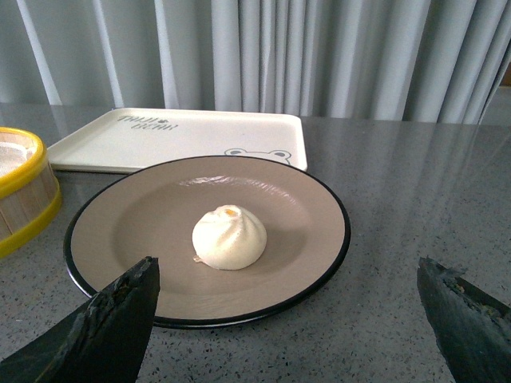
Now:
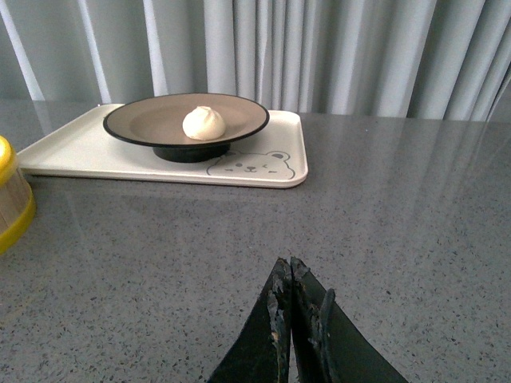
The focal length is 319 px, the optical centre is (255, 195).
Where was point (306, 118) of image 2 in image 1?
[306, 121]
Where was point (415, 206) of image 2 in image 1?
[405, 198]
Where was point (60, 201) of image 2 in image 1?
[83, 193]
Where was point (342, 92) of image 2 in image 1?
[341, 96]
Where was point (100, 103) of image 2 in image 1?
[113, 107]
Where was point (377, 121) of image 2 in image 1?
[374, 124]
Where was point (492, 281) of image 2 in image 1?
[469, 260]
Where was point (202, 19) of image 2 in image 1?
[210, 29]
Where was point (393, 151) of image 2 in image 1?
[387, 150]
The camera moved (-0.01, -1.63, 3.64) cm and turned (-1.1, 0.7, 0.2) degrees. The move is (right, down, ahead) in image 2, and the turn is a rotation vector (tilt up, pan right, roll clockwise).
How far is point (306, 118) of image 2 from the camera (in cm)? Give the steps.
Match in image 1: (306, 121)
Lens distortion: small
Without the rotation = (306, 121) rotated by (1.1, -0.7, -0.2) degrees = (302, 114)
Parallax in x = 302 - 306 = -4 px, too small to triangulate
Estimated depth ~ 62.1 cm
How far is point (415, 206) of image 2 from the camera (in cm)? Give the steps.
Match in image 1: (405, 198)
Lens distortion: small
Without the rotation = (405, 198) rotated by (1.1, -0.7, -0.2) degrees = (400, 191)
Parallax in x = 400 - 415 = -15 px
Pixels from centre = 400 - 255 = 145 px
Depth = (focal length * move right - pixels from centre * move ahead) / parallax = (319 * (-0.01) - 145 * 3.64) / (-15) = (-3.19 - 527.8) / (-15) = -530.99 / (-15) = 35.4 cm
